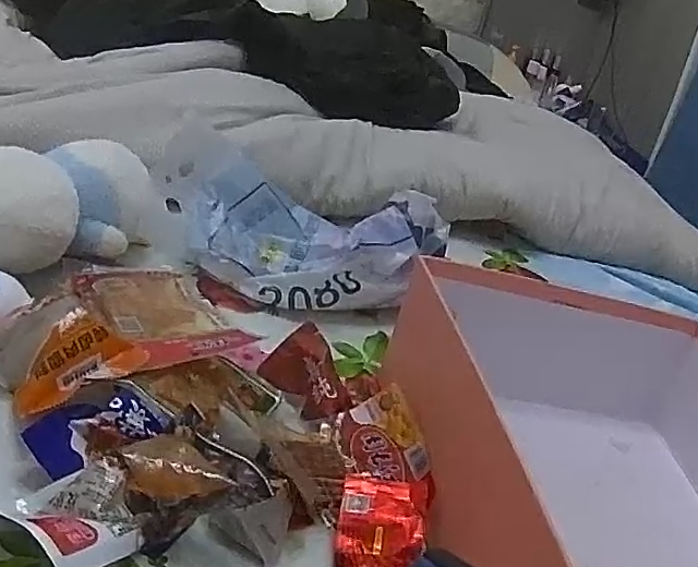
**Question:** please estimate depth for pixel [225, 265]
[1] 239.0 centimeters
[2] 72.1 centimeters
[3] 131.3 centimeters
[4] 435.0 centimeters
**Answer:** [2] 72.1 centimeters

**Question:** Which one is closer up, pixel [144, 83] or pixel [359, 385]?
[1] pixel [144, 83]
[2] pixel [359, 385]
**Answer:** [2] pixel [359, 385]

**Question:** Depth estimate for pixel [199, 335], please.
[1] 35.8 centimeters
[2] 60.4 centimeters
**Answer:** [2] 60.4 centimeters

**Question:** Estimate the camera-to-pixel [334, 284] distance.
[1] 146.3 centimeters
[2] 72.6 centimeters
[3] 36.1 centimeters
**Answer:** [2] 72.6 centimeters

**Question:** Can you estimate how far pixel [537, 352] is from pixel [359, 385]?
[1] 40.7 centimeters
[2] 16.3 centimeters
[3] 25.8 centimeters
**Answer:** [2] 16.3 centimeters

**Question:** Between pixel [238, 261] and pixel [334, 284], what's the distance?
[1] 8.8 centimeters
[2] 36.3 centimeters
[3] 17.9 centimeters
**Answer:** [1] 8.8 centimeters

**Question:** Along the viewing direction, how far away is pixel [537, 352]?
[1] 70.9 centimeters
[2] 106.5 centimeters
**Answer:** [1] 70.9 centimeters

